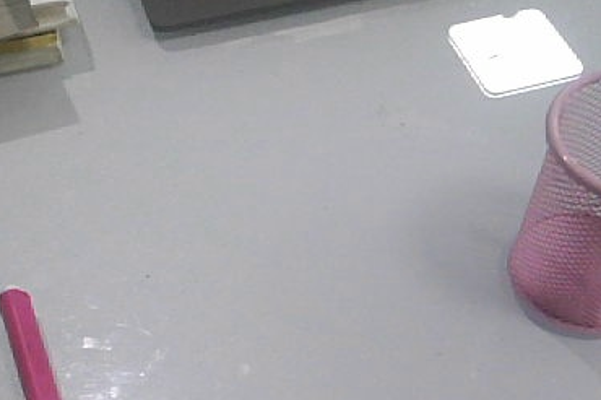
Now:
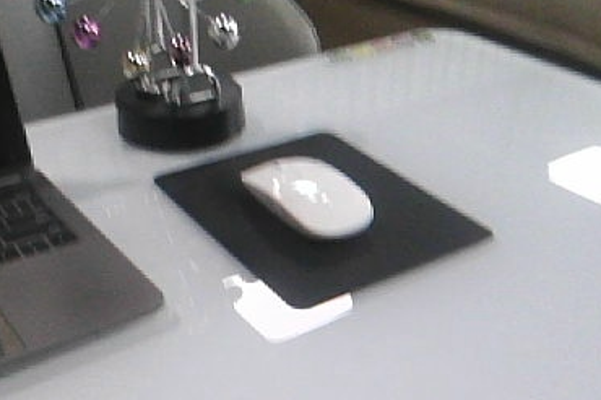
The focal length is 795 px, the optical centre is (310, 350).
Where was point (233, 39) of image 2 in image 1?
out of view
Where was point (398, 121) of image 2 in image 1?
out of view
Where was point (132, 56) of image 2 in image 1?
out of view
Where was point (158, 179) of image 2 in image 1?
out of view
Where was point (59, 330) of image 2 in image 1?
out of view
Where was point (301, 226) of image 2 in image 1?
out of view
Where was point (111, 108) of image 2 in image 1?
out of view
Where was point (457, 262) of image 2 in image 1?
out of view
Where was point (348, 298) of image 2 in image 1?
out of view
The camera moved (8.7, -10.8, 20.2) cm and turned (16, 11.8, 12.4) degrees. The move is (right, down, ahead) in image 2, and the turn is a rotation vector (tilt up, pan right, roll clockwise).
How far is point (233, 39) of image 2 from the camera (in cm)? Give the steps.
In image 1: out of view, so can't triangulate
Estimated depth ≈ 62.9 cm
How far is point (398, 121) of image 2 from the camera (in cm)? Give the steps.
In image 1: out of view, so can't triangulate
Estimated depth ≈ 69.4 cm
